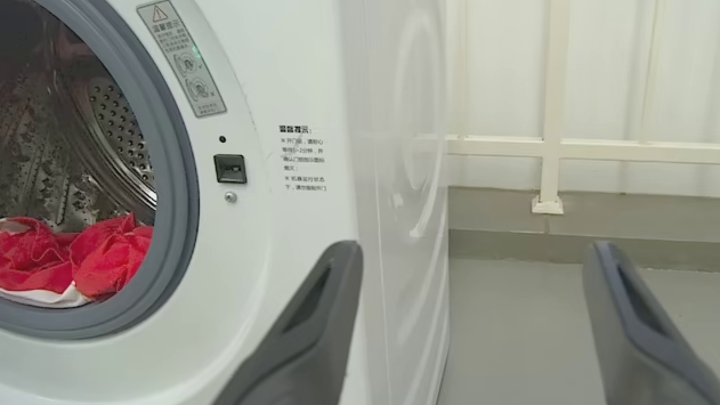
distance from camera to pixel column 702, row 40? 98.9 centimetres.
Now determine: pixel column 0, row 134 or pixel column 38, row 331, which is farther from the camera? Pixel column 0, row 134.
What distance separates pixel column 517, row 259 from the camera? 109.0 centimetres.
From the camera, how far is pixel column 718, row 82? 101.0 centimetres.
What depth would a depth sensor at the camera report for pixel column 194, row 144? 41.3 centimetres.
